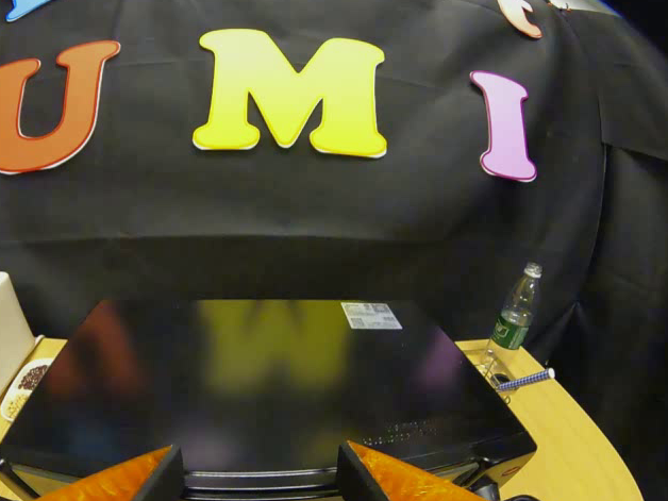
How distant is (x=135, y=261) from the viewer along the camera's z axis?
53.9cm

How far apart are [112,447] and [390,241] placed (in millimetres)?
626

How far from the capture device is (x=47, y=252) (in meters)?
0.468

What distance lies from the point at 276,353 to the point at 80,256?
522mm

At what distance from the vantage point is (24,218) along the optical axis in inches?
17.20

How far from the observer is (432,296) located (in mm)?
736

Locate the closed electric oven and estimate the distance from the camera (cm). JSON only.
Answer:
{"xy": [262, 397], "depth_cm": 16.0}

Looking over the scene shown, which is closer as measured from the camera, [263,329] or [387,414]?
[387,414]

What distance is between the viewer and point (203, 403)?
147mm

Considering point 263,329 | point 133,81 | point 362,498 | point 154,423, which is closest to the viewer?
point 362,498

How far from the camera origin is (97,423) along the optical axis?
0.116 meters

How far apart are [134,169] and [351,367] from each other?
53.9 centimetres

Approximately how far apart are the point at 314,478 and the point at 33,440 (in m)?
0.142

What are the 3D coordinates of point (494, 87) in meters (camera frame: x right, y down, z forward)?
(0.372, -0.426, 0.618)

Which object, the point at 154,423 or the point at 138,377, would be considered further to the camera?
the point at 138,377

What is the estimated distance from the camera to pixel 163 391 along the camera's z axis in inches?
5.90

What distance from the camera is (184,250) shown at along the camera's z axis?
1.859 ft

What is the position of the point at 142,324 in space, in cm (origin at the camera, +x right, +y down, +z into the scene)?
(-13.8, 5.8, 21.2)
